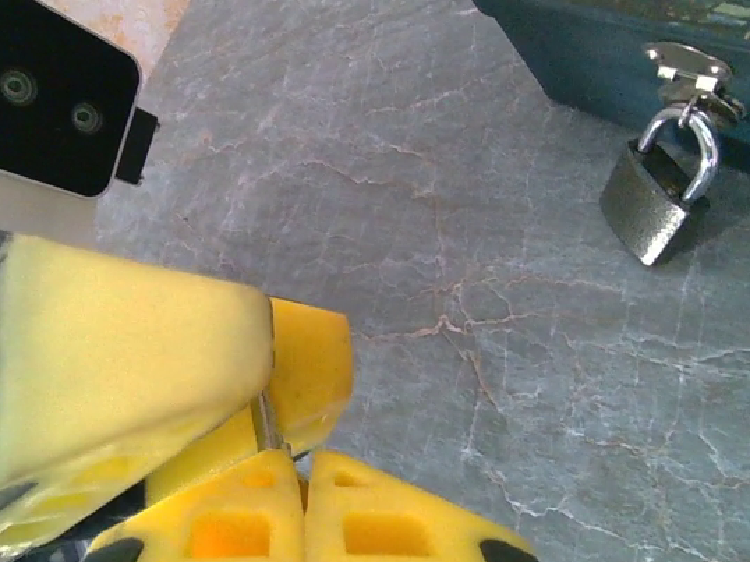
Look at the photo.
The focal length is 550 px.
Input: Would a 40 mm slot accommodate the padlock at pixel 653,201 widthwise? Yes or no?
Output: yes
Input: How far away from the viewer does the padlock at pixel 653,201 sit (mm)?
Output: Roughly 166 mm.
